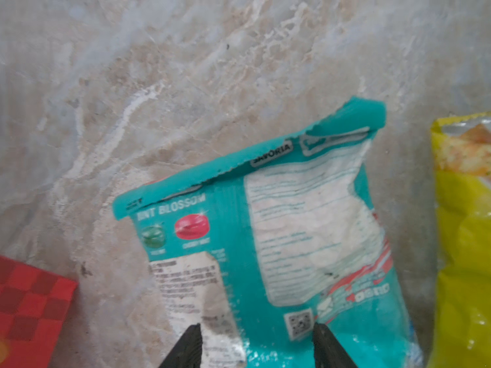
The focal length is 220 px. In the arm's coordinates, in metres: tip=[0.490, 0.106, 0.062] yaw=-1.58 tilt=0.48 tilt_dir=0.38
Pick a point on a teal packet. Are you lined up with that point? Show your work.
Teal packet: pixel (292, 237)
Where the gripper would land: (259, 332)
Error right in the picture ≈ 0.015 m
Error up in the picture ≈ 0.039 m
Picture right, in the arm's axes = (cos(yaw), sin(yaw)) = (cos(-1.58), sin(-1.58)) = (-0.009, -1.000)
Picture up, in the arm's axes = (-sin(yaw), cos(yaw)) = (1.000, -0.009)
Move = error right * picture right + error up * picture up = 0.015 * (-0.009, -1.000) + 0.039 * (1.000, -0.009) = (0.039, -0.015) m
New position = tip + move = (0.490, 0.106) + (0.039, -0.015) = (0.529, 0.091) m
Length of the move = sqrt(0.039^2 + (-0.015)^2) = 0.042 m
Lined up (within 0.02 m)? 0.042 >= 0.02, so no
